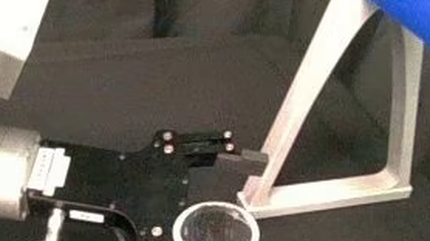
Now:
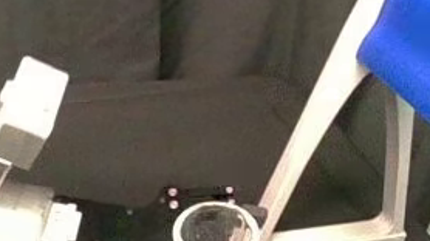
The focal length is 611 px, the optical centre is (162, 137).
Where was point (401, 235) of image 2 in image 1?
[406, 189]
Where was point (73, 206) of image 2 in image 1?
[61, 150]
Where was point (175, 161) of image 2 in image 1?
[171, 117]
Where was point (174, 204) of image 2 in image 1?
[168, 149]
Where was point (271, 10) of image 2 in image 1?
out of view
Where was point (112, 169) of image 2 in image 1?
[105, 125]
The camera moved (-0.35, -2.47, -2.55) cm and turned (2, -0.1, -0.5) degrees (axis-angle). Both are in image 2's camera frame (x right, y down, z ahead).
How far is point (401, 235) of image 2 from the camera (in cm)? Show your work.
In image 1: (406, 189)
Lens distortion: small
Corrected for the turn = (406, 189) rotated by (-2, 0.1, 0.5) degrees = (408, 213)
Shift in y = 213 - 235 = -22 px
Pixels from centre = 213 - 137 = 76 px
Depth = (focal length · move down - pixels from centre · move ahead) / shift = (611 · (-2.47) - 76 · (-2.55)) / (-22) = (-1509.17 - (-193.8)) / (-22) = -1315.37 / (-22) = 59.8 cm
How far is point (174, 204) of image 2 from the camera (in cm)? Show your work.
In image 1: (168, 149)
Lens distortion: small
Corrected for the turn = (168, 149) rotated by (-2, 0.1, 0.5) degrees = (169, 170)
Shift in y = 170 - 204 = -34 px
Pixels from centre = 170 - 137 = 33 px
Depth = (focal length · move down - pixels from centre · move ahead) / shift = (611 · (-2.47) - 33 · (-2.55)) / (-34) = (-1509.17 - (-84.15)) / (-34) = -1425.02 / (-34) = 41.9 cm
